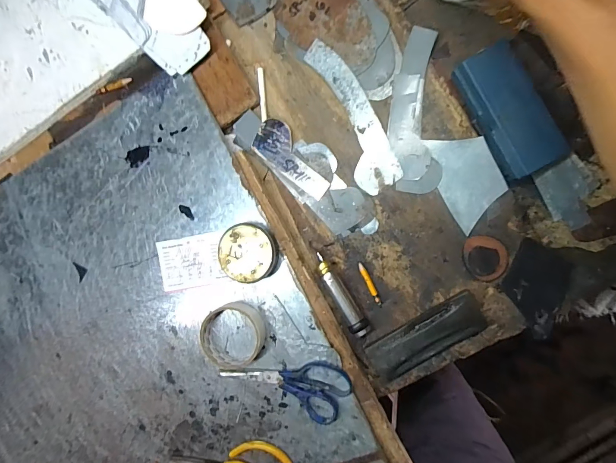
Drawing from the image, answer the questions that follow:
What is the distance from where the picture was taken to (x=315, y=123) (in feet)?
1.551

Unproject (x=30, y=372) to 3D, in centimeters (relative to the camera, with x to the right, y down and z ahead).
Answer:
(-43.9, 22.3, 54.7)

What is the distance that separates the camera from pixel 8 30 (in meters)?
0.489

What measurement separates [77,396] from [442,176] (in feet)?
2.061

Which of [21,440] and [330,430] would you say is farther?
[21,440]

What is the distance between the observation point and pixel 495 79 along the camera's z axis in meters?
0.403

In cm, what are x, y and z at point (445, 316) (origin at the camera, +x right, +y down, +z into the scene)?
(17.6, 10.9, 44.3)

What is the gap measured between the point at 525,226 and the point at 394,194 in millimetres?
166

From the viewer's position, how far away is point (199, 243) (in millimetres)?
487

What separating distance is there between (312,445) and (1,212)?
58.7 centimetres

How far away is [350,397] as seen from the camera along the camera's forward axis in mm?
445

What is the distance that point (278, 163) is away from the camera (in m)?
0.478

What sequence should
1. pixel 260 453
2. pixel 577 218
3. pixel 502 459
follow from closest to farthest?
pixel 577 218, pixel 260 453, pixel 502 459

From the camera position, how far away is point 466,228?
1.440 feet

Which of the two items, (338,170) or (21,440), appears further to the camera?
(21,440)

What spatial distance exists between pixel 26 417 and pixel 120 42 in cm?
59.1

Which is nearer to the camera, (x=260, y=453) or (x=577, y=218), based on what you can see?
(x=577, y=218)

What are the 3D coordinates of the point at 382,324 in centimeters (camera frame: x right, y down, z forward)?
(10.1, 12.5, 46.6)

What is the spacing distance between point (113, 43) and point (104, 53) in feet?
0.060

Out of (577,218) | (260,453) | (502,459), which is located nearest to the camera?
(577,218)

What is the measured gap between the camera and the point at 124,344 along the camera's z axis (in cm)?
51.4

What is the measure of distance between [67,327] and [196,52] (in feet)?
1.473

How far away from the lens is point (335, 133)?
0.467 m
